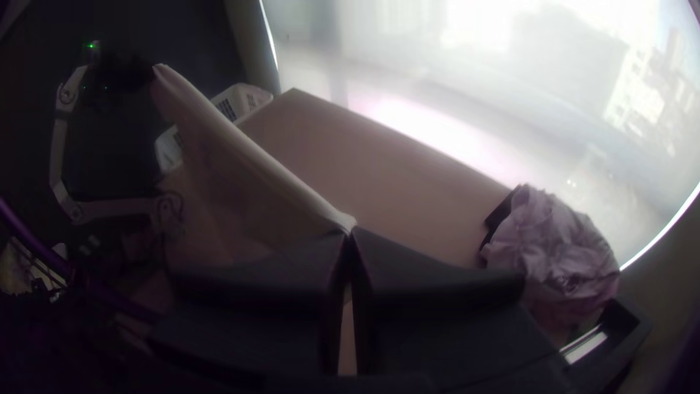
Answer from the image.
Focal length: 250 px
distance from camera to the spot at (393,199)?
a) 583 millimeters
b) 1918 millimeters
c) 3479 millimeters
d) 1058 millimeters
a) 583 millimeters
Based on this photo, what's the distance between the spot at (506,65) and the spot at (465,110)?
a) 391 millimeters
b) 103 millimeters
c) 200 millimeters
c) 200 millimeters
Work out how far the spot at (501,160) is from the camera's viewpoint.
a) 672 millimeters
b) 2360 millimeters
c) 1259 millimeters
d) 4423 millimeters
a) 672 millimeters
